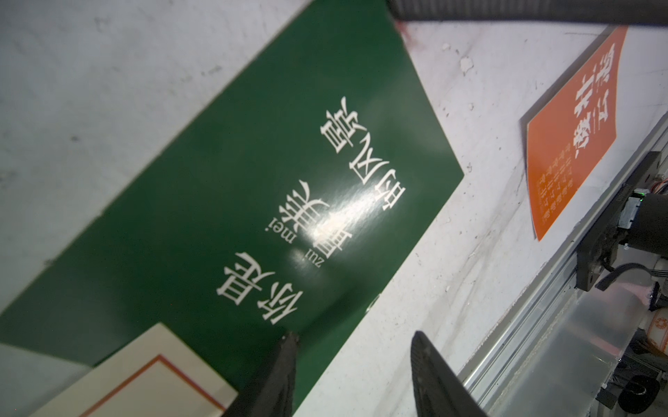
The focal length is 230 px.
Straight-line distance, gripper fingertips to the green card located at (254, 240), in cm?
5 centimetres.

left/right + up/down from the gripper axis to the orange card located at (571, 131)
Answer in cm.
17 centimetres to the right; 6 centimetres up.

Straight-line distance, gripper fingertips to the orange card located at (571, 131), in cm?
22 centimetres.

